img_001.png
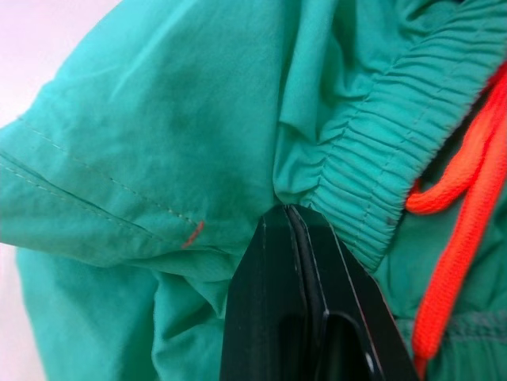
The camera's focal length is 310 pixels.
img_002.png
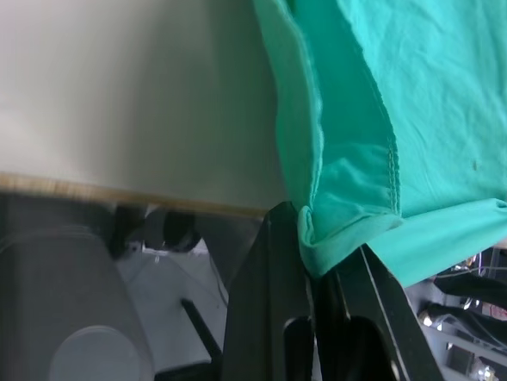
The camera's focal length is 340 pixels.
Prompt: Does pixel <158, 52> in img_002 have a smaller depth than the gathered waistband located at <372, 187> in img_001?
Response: nope

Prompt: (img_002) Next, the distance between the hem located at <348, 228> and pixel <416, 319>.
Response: 21 mm

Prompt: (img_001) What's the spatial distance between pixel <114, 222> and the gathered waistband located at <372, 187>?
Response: 67 mm

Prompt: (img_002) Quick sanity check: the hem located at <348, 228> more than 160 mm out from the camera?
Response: nope

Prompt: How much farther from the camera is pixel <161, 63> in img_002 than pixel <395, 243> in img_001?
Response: 23 mm

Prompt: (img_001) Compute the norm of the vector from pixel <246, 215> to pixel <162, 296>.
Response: 35 mm

